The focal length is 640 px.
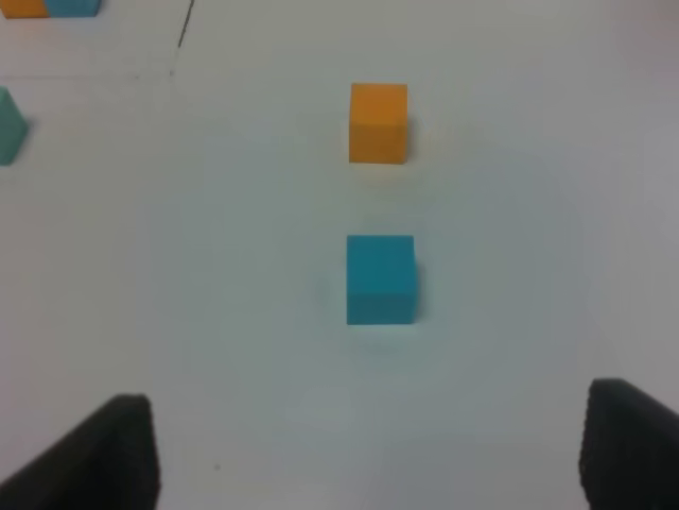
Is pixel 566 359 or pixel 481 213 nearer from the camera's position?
pixel 566 359

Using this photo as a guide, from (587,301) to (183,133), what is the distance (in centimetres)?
30.7

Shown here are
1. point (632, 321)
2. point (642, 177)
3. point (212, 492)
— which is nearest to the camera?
point (212, 492)

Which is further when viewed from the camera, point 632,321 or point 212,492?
point 632,321

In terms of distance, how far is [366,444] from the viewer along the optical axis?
13.78 inches

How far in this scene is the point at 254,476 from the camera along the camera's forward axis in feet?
1.11

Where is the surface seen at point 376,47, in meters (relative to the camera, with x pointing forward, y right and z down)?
(0.548, 0.029, -0.176)

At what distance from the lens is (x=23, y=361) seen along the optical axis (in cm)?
37.6

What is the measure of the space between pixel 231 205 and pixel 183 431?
160mm

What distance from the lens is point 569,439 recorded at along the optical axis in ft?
1.16

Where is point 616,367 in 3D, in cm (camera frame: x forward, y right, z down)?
(37.8, 16.0, 6.4)

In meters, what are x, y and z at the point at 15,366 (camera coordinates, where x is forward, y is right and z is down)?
(0.374, -0.187, 0.063)

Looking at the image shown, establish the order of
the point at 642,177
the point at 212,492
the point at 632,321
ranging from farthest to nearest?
the point at 642,177
the point at 632,321
the point at 212,492

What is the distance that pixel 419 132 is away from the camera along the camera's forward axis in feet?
1.61

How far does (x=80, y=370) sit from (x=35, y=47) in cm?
31.0

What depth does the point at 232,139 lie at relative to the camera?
0.48 metres

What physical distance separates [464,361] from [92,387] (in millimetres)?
212

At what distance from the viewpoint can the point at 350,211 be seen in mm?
444

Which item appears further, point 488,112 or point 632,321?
point 488,112

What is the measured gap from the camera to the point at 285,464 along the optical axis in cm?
34.3

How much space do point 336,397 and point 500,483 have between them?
0.10m

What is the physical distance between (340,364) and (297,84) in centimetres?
24.8

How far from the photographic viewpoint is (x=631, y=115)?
1.650 ft
